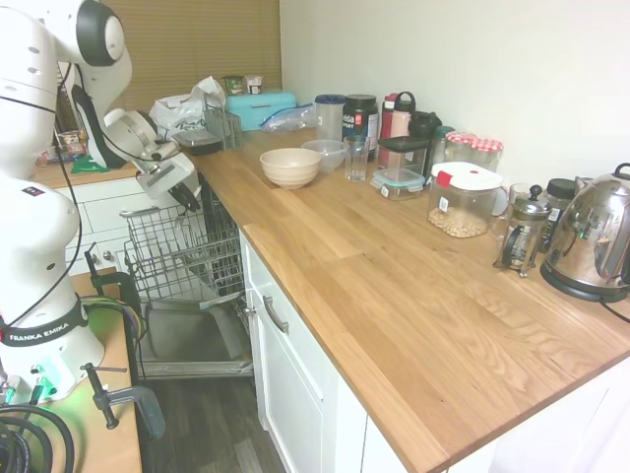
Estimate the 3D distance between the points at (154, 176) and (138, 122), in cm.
20.0
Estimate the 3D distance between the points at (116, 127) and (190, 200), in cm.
29.6
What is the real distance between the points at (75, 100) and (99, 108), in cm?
5.0
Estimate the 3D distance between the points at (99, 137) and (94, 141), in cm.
2.9
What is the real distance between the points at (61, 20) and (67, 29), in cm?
1.4
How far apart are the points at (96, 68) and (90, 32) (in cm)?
17.6
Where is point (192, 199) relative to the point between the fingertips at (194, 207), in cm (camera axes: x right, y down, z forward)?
-0.2, -2.4, -1.4
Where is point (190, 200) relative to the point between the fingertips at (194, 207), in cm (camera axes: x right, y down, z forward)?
-0.5, -2.0, -2.3
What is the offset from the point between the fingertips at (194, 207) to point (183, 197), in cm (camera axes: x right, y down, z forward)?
-2.4, -2.8, -3.0
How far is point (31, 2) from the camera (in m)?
0.593
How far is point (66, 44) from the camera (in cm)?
61.9
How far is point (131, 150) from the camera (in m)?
0.994
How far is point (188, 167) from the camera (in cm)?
111.0
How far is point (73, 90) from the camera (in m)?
0.815
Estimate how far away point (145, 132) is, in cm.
100.3
